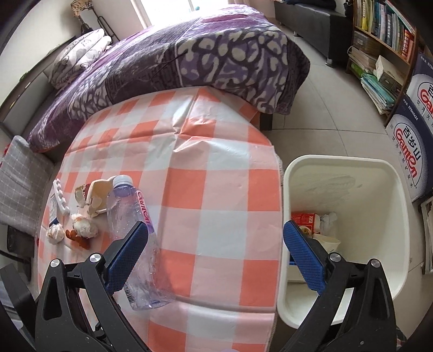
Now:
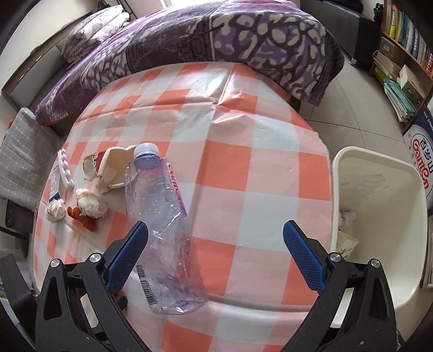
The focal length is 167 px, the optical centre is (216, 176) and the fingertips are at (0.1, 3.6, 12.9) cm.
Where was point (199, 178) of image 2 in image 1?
[164, 201]
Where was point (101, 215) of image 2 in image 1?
[93, 236]
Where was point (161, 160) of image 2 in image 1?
[133, 189]
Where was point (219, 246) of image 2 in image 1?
[182, 256]
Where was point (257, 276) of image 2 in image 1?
[215, 280]
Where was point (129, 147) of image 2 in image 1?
[109, 178]
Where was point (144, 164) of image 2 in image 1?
[119, 193]
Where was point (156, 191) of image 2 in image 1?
[128, 213]
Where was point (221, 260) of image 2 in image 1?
[185, 267]
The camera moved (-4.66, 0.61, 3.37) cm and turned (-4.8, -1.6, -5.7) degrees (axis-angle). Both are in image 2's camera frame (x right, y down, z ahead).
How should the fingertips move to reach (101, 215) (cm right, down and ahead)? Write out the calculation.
In image 1: (93, 236)
Lens distortion: too large to triangulate
Depth ≈ 18.3 cm
Right of the camera ≈ -15.6 cm
Down from the camera ≈ 5.3 cm
Offset = (right, down, depth) − fingertips = (-15.6, 5.3, 18.3) − (0.1, 3.6, 12.9) = (-15.7, 1.7, 5.4) cm
Between the fingers? no
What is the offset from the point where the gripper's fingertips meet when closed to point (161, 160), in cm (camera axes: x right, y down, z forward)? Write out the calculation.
In image 1: (133, 189)
Lens distortion: too large to triangulate
Depth ≈ 17.4 cm
Right of the camera ≈ -5.9 cm
Down from the camera ≈ -1.7 cm
Offset = (right, down, depth) − fingertips = (-5.9, -1.7, 17.4) − (0.1, 3.6, 12.9) = (-6.0, -5.3, 4.5) cm
Between the fingers? no
